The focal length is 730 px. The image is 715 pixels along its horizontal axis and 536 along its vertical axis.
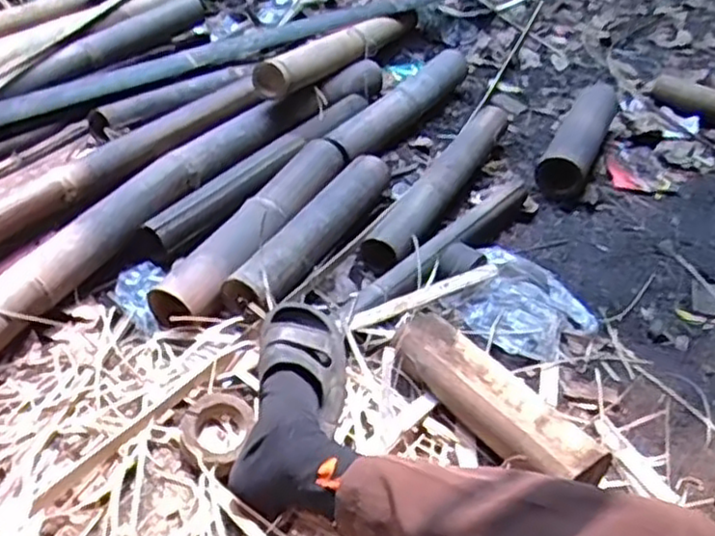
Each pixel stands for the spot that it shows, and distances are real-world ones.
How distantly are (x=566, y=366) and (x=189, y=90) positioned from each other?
817 mm

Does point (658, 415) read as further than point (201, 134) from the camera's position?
No

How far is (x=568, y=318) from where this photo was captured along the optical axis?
3.546 ft

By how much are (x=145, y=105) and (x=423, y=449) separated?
768 millimetres

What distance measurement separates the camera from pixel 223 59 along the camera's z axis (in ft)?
4.79

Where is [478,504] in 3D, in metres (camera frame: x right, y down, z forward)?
(0.102, 0.201, 0.620)

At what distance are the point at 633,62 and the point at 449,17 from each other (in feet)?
1.57

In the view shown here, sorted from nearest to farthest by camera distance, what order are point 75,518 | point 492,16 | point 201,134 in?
point 75,518
point 201,134
point 492,16

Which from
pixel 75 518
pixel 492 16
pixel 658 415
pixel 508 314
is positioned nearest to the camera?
pixel 75 518

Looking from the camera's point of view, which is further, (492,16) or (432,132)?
(492,16)

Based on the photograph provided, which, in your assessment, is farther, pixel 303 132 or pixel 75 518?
pixel 303 132

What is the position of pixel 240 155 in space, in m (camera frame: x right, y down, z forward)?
(-0.202, -0.195, 1.265)

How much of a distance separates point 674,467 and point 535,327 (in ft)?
0.85

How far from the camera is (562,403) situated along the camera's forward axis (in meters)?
0.97

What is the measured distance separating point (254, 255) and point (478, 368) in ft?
1.11

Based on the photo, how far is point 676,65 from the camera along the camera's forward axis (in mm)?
1822

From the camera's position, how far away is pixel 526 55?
5.976 ft

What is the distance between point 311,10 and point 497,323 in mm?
1074

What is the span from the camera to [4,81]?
129.0 centimetres

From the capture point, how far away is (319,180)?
1218mm

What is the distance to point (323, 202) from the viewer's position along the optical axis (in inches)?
45.83

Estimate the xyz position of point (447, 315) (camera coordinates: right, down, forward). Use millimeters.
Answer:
(129, 69, 1053)

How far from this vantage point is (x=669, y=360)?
3.378 ft
